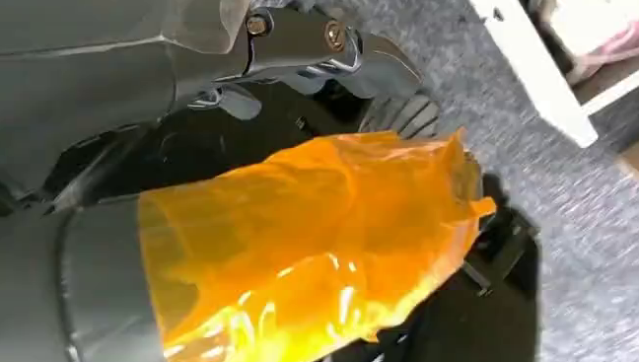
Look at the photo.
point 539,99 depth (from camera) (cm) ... 55.5
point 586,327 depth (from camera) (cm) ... 71.4
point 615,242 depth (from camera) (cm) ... 64.8
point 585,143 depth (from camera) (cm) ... 48.5
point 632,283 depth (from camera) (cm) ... 67.0
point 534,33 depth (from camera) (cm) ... 44.2
